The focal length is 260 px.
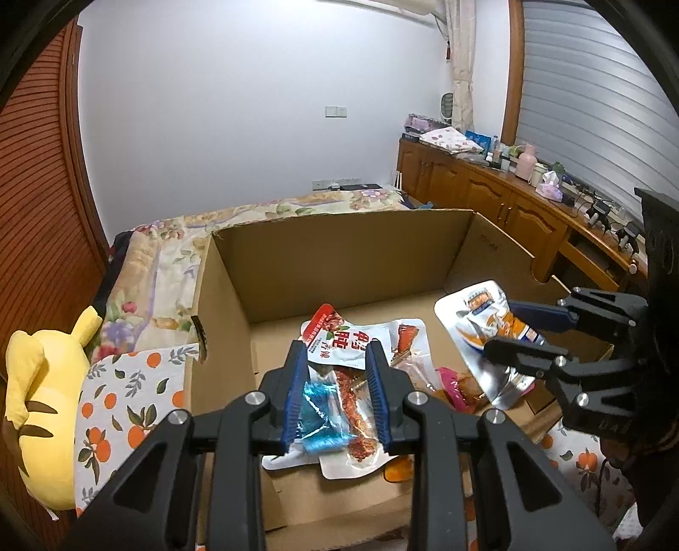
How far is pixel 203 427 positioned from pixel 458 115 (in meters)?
2.162

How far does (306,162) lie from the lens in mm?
1826

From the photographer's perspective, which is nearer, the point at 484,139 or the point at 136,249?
the point at 136,249

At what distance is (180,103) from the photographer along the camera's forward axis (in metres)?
1.175

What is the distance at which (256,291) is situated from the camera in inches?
10.38

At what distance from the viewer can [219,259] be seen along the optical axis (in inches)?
8.57

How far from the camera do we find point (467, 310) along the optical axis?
0.152 m

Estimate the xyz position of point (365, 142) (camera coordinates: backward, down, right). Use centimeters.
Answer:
(-187.2, -111.0, 22.0)

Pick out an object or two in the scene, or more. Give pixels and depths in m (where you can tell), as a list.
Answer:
- orange-print cloth [127, 407]
- cardboard box [339, 262]: 0.276 m
- white-and-red snack pack [339, 343]: 0.243 m
- yellow plush toy [38, 407]
- pink packet [450, 379]: 0.214 m
- small blue foil packet [318, 413]

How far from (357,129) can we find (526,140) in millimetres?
1283

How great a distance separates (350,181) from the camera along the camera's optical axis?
6.752ft

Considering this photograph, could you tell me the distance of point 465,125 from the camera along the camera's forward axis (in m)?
1.539

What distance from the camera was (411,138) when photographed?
1788 millimetres

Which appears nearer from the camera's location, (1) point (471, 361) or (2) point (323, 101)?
(1) point (471, 361)

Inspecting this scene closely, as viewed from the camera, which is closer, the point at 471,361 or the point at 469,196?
the point at 471,361

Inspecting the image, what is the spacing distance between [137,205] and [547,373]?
7.185 feet

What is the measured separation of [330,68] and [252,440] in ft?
6.715

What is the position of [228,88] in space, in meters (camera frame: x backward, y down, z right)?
(-1.253, -1.265, -0.718)
